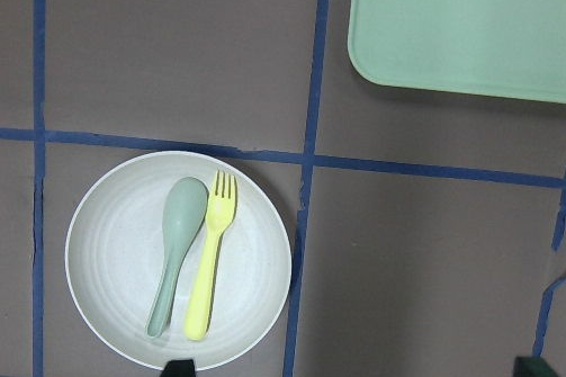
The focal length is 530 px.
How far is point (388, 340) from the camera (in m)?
0.507
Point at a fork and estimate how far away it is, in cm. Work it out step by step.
Position in the image: (222, 196)
Opposite edges: (195, 340), (227, 174)
Apparent size = sqrt((227 - 195)^2 + (340 - 174)^2) = 169 px
Physical size: about 15.8 cm
Depth = focal length * physical size / apparent size = 530 * 15.8 / 169 = 49.6 cm
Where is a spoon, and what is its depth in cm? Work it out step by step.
Position in the image: (185, 209)
Opposite edges: (152, 337), (192, 178)
Apparent size = sqrt((192 - 152)^2 + (337 - 178)^2) = 164 px
Physical size: about 15.6 cm
Depth = focal length * physical size / apparent size = 530 * 15.6 / 164 = 50.4 cm
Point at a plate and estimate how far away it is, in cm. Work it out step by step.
Position in the image: (115, 240)
Opposite edges: (65, 260), (290, 260)
Apparent size = 290 - 65 = 225 px
Physical size: about 20.1 cm
Depth = focal length * physical size / apparent size = 530 * 20.1 / 225 = 47.3 cm
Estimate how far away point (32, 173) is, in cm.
47.5
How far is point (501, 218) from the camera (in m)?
0.486
